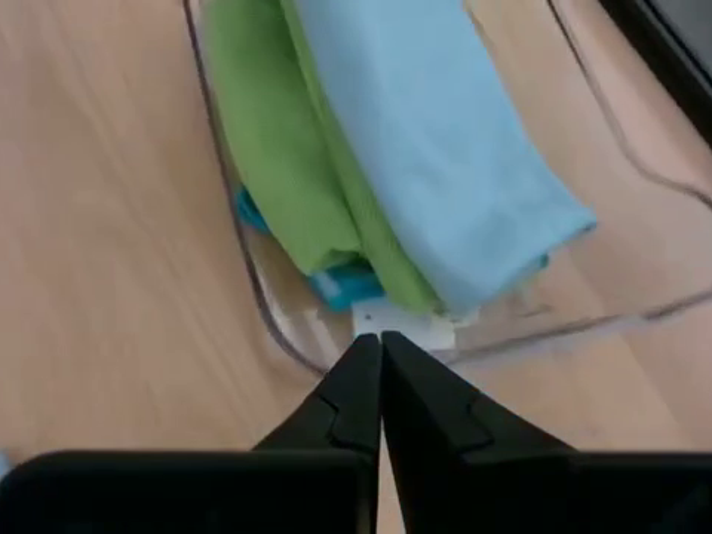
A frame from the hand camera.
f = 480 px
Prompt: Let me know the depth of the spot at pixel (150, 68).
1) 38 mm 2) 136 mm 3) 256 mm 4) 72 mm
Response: 3

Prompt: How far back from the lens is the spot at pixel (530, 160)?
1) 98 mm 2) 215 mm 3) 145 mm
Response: 2

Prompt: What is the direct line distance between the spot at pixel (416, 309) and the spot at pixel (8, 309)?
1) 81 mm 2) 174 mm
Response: 2

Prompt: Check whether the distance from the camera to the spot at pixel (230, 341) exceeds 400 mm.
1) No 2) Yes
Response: 1

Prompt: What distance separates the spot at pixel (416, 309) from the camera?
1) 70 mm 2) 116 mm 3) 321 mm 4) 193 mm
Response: 4

